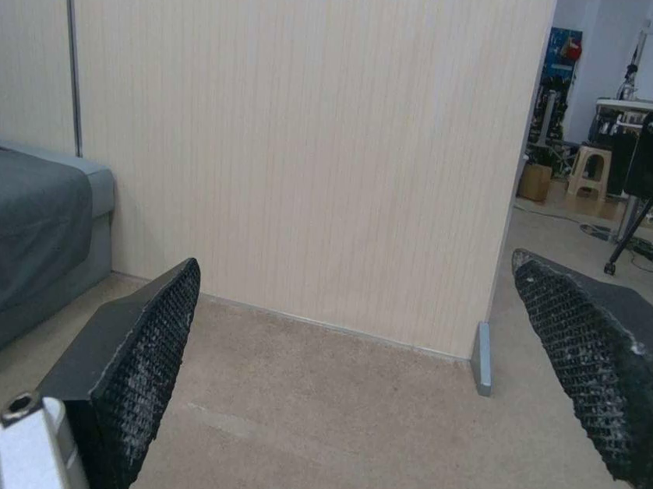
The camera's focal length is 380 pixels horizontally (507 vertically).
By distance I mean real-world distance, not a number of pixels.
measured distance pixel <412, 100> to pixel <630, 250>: 94.4 inches
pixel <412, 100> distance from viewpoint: 41.1 inches
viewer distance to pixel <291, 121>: 43.6 inches
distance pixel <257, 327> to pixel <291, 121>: 18.8 inches
